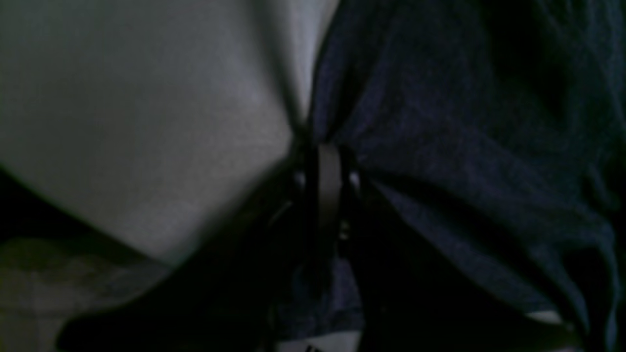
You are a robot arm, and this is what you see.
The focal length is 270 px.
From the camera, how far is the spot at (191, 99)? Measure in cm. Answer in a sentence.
Measured from the camera, the spot at (191, 99) is 9 cm away.
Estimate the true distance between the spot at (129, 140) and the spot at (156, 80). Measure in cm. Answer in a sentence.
The segment joining the spot at (129, 140) and the spot at (156, 80) has a length of 2 cm.
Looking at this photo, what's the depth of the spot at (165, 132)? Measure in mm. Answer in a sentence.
From where the picture was taken, the spot at (165, 132) is about 91 mm away.
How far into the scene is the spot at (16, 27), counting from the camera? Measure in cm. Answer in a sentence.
Seen from the camera, the spot at (16, 27) lies at a depth of 8 cm.
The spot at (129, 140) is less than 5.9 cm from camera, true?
no
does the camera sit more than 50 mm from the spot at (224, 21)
yes
